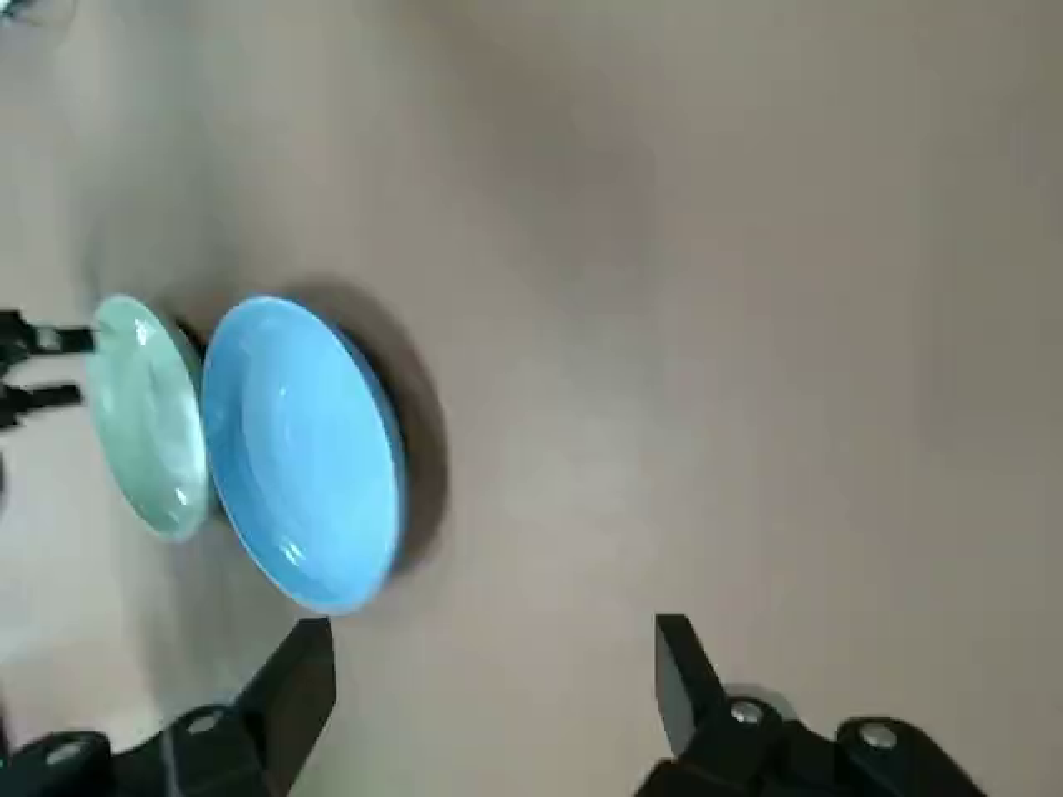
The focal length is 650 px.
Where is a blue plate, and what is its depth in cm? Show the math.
Location: (304, 444)
Edges: (263, 297), (349, 610)
Size in the image = √((349 - 263)² + (610 - 297)²) = 325 px
Real size ≈ 19.2 cm
Depth = focal length × real size / size in the image = 650 × 19.2 / 325 = 38.4 cm
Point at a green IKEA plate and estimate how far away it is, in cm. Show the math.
Location: (145, 366)
Edges: (136, 300), (159, 535)
Size in the image = √((159 - 136)² + (535 - 300)²) = 236 px
Real size ≈ 18.2 cm
Depth = focal length × real size / size in the image = 650 × 18.2 / 236 = 50.1 cm
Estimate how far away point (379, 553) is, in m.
0.371
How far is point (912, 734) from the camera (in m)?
0.092
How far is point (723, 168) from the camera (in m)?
0.239
